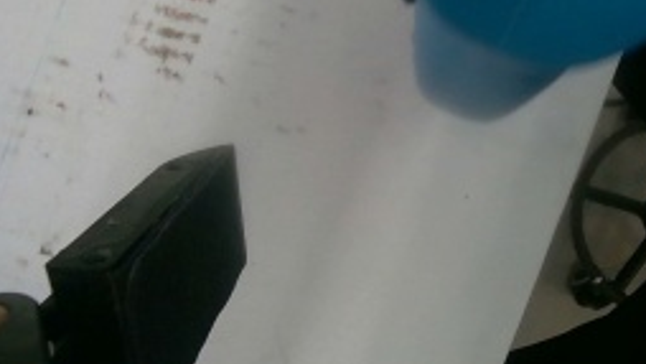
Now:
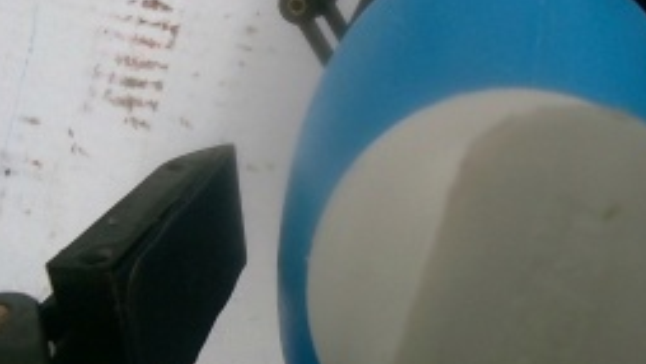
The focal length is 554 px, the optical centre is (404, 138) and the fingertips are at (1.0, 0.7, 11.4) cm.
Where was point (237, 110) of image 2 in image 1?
[273, 71]
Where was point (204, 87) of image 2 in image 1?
[242, 45]
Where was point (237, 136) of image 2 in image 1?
[269, 97]
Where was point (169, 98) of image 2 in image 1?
[205, 52]
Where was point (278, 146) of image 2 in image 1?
[310, 111]
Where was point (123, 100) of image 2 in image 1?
[158, 50]
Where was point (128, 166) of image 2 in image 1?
[156, 117]
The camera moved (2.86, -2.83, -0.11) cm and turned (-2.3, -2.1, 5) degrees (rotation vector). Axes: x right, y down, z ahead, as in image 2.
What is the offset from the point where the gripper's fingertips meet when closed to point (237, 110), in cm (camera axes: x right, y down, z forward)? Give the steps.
Match in image 1: (273, 71)
Lens distortion: small
Corrected for the turn = (273, 71) rotated by (2.3, 2.1, -5) degrees = (287, 60)
Disparity in x = 287 - 237 = 50 px
Pixels from centre = 287 - 404 = -117 px
Depth = (focal length * move right - pixels from centre * move ahead) / disparity = (554 * 2.86 - (-117) * (-0.11)) / 50 = (1584.44 - 12.87) / 50 = 1571.57 / 50 = 31.4 cm
Right of the camera = (x - centre x) * depth / focal length = (237 - 404) * 31.4 / 554 = -9.5 cm
Down from the camera = (y - centre y) * depth / focal length = (110 - 138) * 31.4 / 554 = -1.6 cm
Offset = (right, down, depth) - fingertips = (-9.5, -1.6, 31.4) - (1.0, 0.7, 11.4) = (-10.5, -2.3, 20.0) cm
Between the fingers? no
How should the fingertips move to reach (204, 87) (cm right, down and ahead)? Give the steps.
Match in image 1: (242, 45)
Lens distortion: small
Corrected for the turn = (242, 45) rotated by (2.3, 2.1, -5) degrees = (254, 37)
Disparity in x = 254 - 204 = 50 px
Pixels from centre = 254 - 404 = -150 px
Depth = (focal length * move right - pixels from centre * move ahead) / disparity = (554 * 2.86 - (-150) * (-0.11)) / 50 = (1584.44 - 16.5) / 50 = 1567.94 / 50 = 31.4 cm
Right of the camera = (x - centre x) * depth / focal length = (204 - 404) * 31.4 / 554 = -11.3 cm
Down from the camera = (y - centre y) * depth / focal length = (87 - 138) * 31.4 / 554 = -2.9 cm
Offset = (right, down, depth) - fingertips = (-11.3, -2.9, 31.4) - (1.0, 0.7, 11.4) = (-12.3, -3.6, 20.0) cm
Between the fingers? no
